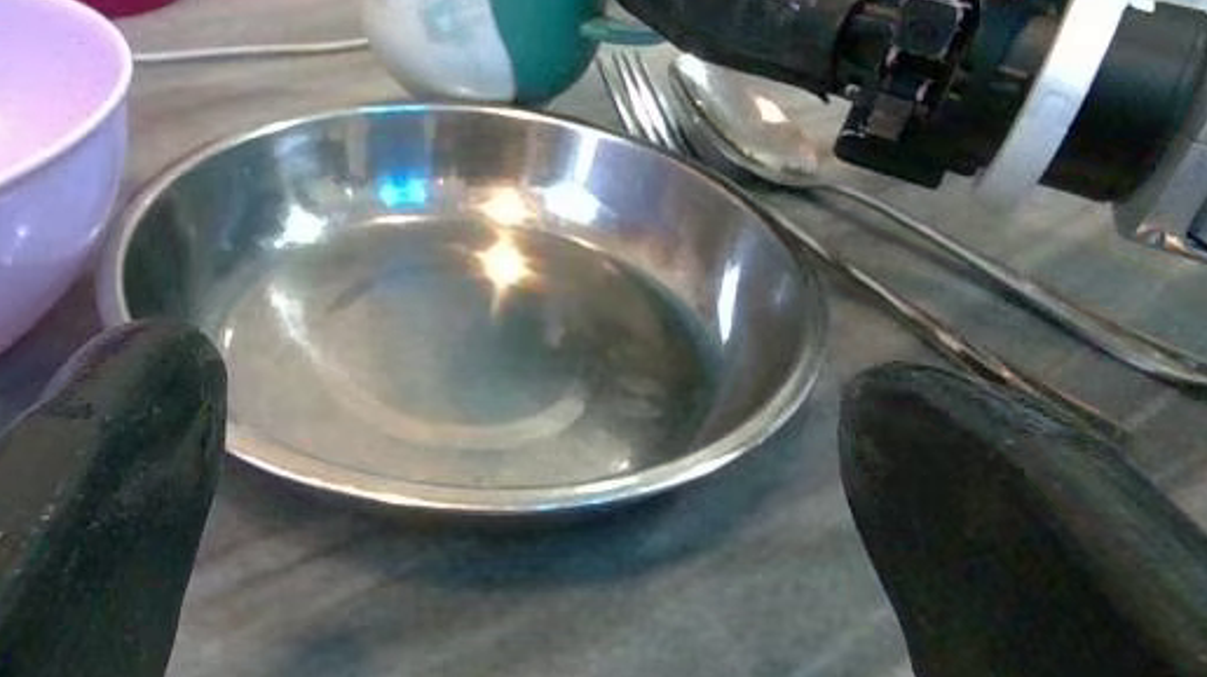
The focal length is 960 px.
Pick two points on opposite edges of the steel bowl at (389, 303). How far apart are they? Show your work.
True span: about 14.9 cm
Edge pixels: (99, 277), (824, 343)
Span in pixels = sqrt((824 - 99)^2 + (343 - 277)^2) = 728 px
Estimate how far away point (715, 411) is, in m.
0.213
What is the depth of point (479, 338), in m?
0.233
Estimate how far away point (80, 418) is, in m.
0.075
